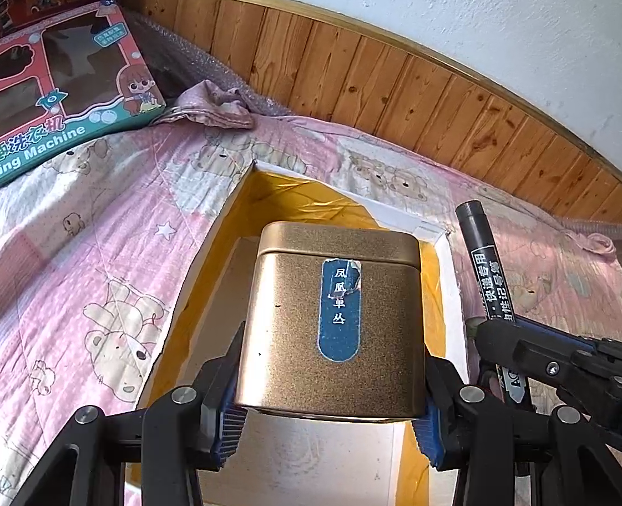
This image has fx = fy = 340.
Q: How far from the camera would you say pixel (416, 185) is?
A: Roughly 24.6 in from the viewpoint.
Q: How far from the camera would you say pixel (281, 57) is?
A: Roughly 22.4 in from the viewpoint.
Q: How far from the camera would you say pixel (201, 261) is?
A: Roughly 10.7 in from the viewpoint.
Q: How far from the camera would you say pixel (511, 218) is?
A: Roughly 26.2 in from the viewpoint.
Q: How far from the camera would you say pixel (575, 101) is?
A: Roughly 19.9 in from the viewpoint.
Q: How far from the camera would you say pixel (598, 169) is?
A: Roughly 23.1 in from the viewpoint.
